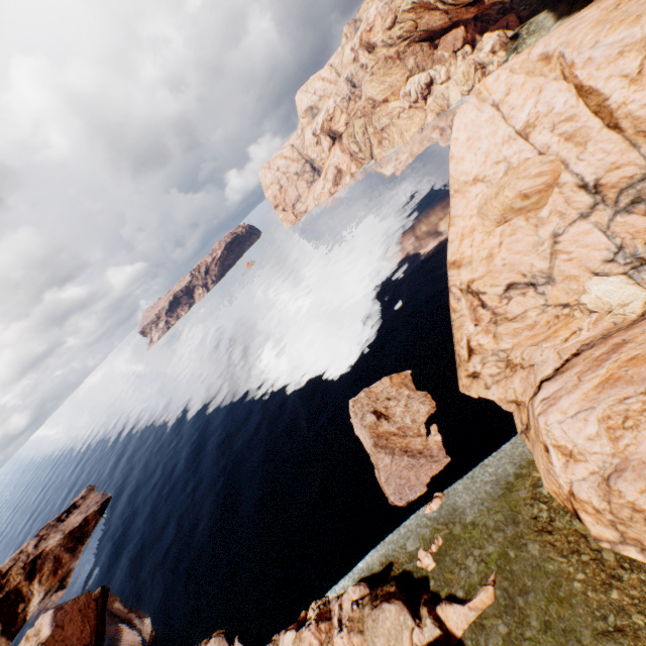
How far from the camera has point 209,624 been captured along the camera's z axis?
105 feet

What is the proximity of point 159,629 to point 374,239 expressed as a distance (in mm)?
70314

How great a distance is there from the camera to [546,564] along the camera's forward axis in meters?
17.1

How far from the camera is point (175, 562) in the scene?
42094 mm

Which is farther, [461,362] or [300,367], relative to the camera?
[300,367]

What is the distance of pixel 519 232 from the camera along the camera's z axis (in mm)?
25812

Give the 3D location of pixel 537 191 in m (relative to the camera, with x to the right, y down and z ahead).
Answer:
(15.21, -9.34, 22.91)

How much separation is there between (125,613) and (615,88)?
6905 cm

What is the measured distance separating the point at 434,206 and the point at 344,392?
42.2 metres

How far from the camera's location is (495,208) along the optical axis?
25.5 metres

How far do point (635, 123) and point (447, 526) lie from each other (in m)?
26.7

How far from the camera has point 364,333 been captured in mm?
48875

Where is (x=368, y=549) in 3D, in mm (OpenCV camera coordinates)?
(3779, 18646, 26578)

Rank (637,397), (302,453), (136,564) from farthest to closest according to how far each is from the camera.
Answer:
(136,564) > (302,453) > (637,397)

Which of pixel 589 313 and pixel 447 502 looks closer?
pixel 589 313

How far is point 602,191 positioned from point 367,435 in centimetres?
2620

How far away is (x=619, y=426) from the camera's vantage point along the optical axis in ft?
51.4

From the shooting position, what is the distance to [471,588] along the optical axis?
18766 mm

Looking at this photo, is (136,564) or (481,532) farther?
(136,564)

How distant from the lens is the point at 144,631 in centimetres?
3734

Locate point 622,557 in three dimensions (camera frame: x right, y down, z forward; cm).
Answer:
(1419, 1113, 1531)

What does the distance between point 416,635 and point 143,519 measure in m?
54.4

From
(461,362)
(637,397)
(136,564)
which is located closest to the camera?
(637,397)
